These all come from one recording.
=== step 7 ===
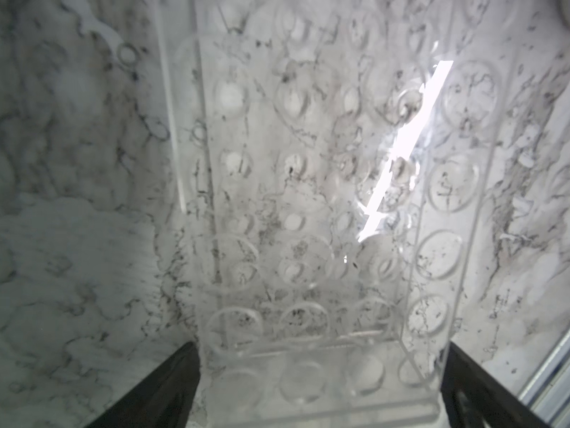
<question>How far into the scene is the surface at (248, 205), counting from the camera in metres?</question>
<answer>About 0.090 meters.</answer>
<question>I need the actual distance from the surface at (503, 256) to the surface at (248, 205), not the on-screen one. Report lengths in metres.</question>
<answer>Straight line: 0.117 meters.</answer>
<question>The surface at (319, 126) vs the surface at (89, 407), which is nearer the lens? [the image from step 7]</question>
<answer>I'd say the surface at (319, 126).</answer>
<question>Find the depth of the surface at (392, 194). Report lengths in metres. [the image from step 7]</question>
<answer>The surface at (392, 194) sits about 0.089 meters away.</answer>
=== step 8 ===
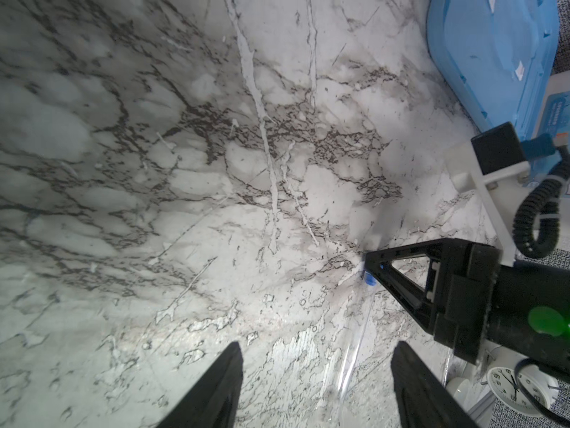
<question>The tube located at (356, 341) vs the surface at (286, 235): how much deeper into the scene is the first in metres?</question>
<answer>by 0.059 meters</answer>
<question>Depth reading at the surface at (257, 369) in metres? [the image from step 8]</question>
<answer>The camera is 0.185 meters from the surface at (257, 369).</answer>
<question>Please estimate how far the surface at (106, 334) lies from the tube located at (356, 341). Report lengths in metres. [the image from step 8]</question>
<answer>approx 0.206 meters</answer>
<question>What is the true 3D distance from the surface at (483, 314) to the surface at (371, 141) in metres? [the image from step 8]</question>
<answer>approx 0.147 meters</answer>
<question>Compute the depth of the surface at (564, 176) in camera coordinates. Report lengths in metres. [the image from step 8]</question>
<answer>0.118 meters, roughly.</answer>
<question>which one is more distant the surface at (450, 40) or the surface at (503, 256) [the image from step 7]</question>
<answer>The surface at (503, 256) is farther.</answer>
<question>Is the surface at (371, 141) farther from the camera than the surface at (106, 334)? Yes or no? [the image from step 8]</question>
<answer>yes</answer>
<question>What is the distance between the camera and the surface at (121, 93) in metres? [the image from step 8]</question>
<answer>0.125 meters, roughly.</answer>
